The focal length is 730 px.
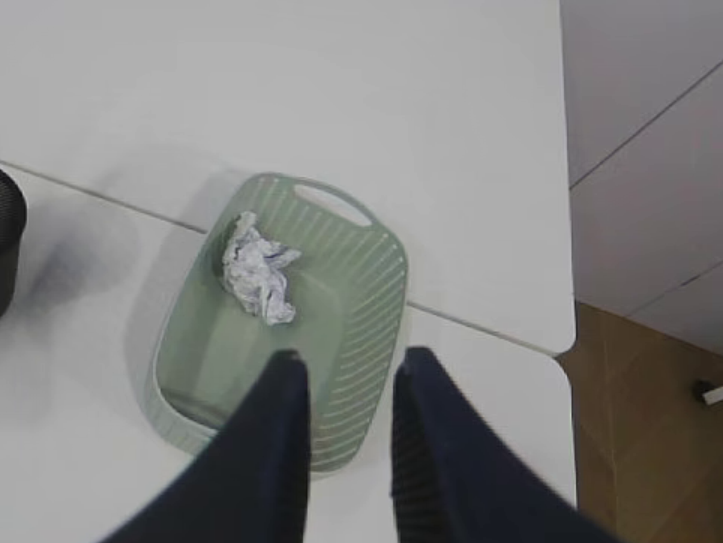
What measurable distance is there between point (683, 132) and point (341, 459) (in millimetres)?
1004

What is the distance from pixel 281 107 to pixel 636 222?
97.9cm

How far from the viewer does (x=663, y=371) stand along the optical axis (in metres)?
1.735

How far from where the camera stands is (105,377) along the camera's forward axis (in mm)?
534

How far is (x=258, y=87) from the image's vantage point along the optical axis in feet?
2.344

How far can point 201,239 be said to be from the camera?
61.4 centimetres

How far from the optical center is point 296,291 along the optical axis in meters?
0.627

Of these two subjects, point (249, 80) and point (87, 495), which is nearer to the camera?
point (87, 495)

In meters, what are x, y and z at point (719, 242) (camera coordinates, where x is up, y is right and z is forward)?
(0.059, 0.710, 1.477)

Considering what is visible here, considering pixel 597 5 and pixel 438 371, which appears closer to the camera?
pixel 438 371

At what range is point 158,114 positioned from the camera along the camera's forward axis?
0.653m

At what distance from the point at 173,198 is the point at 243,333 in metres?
0.133

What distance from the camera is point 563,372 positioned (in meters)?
0.709

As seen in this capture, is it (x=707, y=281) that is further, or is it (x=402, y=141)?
(x=707, y=281)

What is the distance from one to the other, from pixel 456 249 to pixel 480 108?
20.4 cm

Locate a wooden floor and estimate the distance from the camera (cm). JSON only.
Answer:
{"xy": [651, 410], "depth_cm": 166.6}

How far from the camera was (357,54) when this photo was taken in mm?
793

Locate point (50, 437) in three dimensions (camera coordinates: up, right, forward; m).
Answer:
(-0.110, -0.207, 0.502)

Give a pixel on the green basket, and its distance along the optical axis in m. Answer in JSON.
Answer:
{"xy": [366, 336], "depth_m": 0.586}
